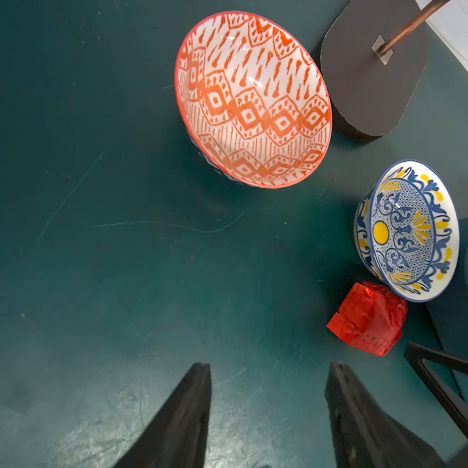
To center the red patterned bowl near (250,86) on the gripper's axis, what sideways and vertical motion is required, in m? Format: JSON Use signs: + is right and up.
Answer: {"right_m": -0.018, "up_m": 0.089}
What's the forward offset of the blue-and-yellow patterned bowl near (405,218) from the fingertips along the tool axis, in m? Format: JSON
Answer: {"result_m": 0.191}
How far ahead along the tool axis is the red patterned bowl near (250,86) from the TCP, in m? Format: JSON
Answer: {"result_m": 0.177}
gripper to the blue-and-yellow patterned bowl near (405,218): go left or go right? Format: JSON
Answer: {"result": "right"}
